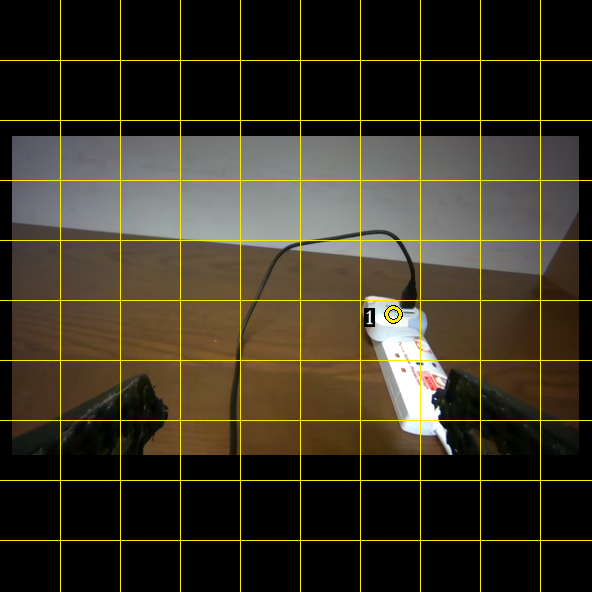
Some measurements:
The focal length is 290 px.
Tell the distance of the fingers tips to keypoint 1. 268 mm
